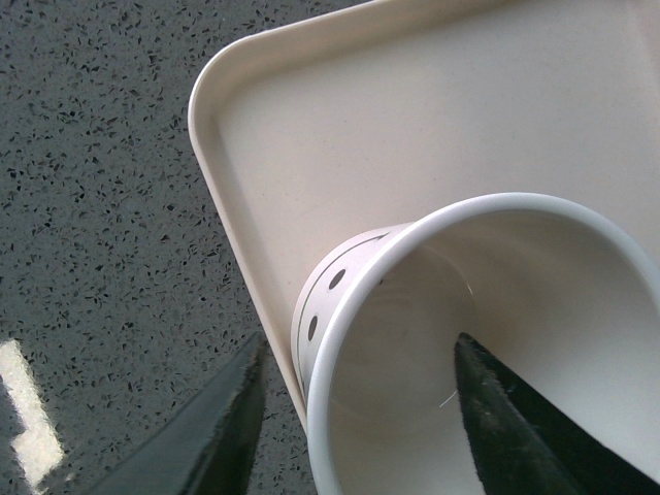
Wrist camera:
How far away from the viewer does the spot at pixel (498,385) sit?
7.9 centimetres
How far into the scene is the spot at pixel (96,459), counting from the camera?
15.8 centimetres
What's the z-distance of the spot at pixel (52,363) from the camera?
15.5 centimetres
